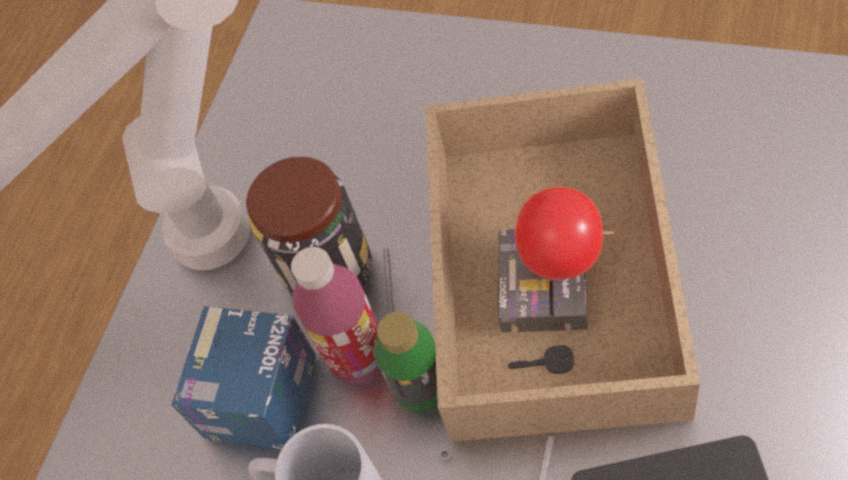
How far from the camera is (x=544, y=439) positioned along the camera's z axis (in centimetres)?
85.3

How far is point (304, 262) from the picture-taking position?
0.78m

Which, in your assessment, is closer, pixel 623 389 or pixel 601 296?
pixel 623 389

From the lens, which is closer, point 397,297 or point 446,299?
point 446,299

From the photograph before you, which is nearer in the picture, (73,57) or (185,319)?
(73,57)

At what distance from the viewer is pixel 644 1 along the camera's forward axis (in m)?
2.02

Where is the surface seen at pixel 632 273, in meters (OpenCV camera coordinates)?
(0.185, 0.030, 0.915)

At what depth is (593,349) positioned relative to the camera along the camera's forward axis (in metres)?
0.88

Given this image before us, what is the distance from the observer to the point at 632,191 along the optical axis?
959mm

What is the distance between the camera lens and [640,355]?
0.87 metres

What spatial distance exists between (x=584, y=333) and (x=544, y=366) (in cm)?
4.6

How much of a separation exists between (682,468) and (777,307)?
0.558 ft

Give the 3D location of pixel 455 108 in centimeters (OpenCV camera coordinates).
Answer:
(2.9, -12.1, 95.1)

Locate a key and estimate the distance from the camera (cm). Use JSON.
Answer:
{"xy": [550, 360], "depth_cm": 88.1}

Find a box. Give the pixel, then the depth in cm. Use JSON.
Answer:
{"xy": [245, 377], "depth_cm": 83.8}

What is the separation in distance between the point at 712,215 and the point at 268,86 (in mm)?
482

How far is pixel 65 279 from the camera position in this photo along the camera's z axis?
1906mm

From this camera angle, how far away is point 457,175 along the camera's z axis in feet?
3.28

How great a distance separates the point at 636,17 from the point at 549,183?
3.726 feet
